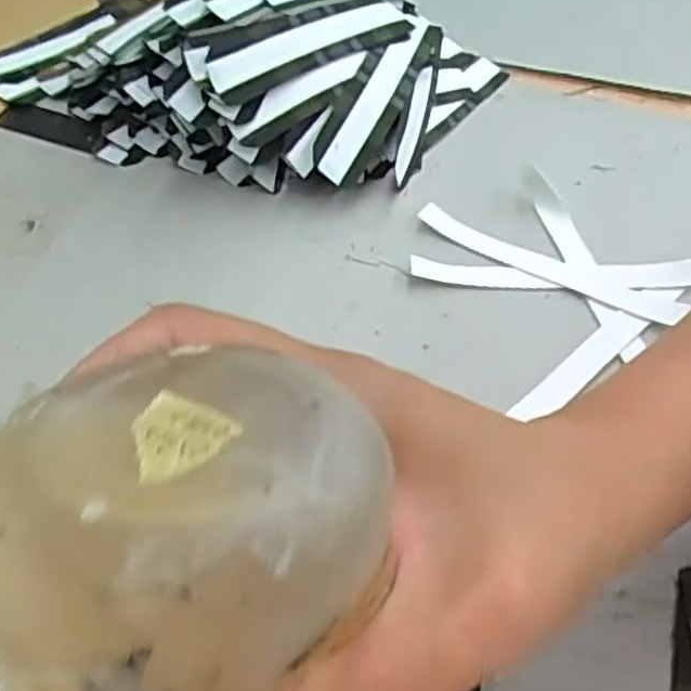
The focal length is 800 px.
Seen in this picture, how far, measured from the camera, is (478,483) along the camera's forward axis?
0.16 meters

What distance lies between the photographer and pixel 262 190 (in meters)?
0.43

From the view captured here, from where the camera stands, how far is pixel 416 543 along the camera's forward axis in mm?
157

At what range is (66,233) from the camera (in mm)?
404

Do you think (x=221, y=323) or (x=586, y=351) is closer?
(x=221, y=323)

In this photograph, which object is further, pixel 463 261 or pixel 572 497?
pixel 463 261

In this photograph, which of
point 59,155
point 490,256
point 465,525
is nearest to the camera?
point 465,525

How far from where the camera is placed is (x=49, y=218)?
41.1 cm

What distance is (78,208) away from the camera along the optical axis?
16.38 inches

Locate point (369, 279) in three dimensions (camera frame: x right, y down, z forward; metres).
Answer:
(0.012, -0.032, 0.390)

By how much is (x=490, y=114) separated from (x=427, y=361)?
0.21m

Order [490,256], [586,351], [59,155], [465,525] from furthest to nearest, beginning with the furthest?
[59,155] → [490,256] → [586,351] → [465,525]

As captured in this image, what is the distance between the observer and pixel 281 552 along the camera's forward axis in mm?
107

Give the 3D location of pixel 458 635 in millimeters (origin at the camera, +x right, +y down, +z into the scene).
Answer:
(20, 51, 142)

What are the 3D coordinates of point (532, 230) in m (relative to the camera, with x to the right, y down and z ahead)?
(0.099, -0.061, 0.423)

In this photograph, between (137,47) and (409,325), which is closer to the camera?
(409,325)

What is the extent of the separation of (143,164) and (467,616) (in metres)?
0.36

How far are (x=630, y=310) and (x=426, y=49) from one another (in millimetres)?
195

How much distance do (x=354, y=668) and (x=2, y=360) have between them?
0.853 feet

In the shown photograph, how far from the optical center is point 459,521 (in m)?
0.16

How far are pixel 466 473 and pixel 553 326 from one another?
0.752 feet

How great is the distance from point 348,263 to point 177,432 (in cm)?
27.9

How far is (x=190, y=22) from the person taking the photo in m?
0.41
